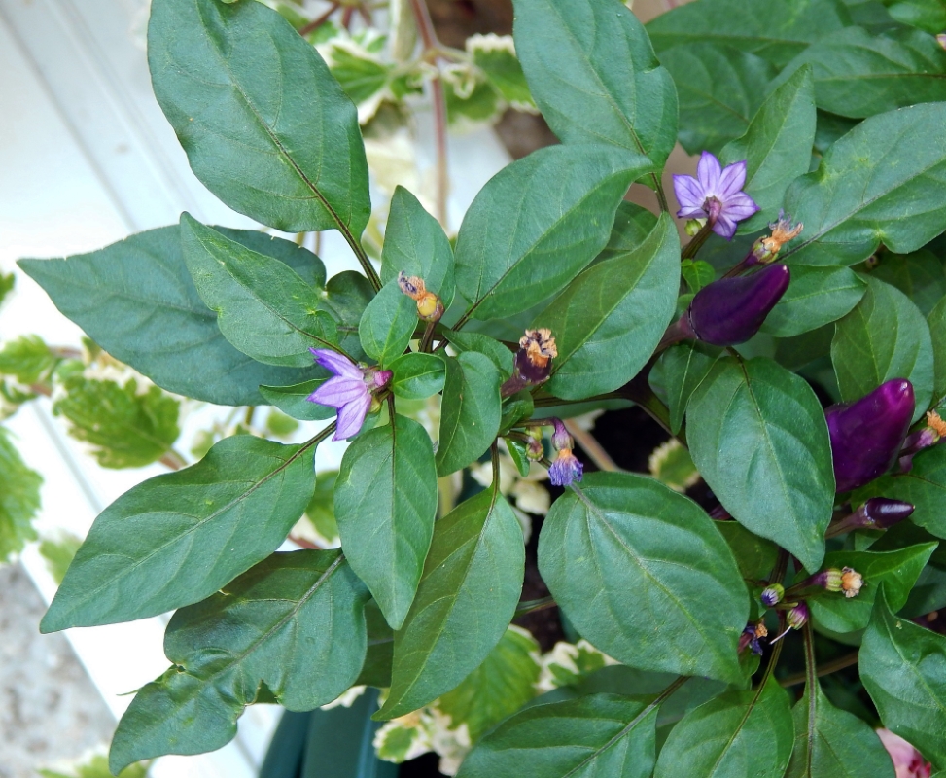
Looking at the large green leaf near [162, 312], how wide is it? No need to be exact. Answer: 4 centimetres.
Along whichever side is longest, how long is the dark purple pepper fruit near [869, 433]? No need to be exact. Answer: 3 centimetres.
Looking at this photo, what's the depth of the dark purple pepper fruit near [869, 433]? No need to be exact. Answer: 25 centimetres.
